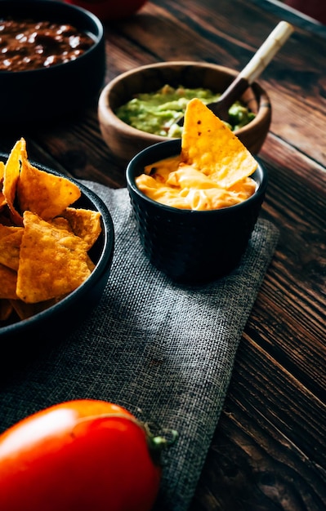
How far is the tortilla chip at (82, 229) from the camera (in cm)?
54.9
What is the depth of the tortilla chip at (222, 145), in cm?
57.8
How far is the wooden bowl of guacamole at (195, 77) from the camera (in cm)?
68.7
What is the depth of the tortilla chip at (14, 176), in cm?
53.9
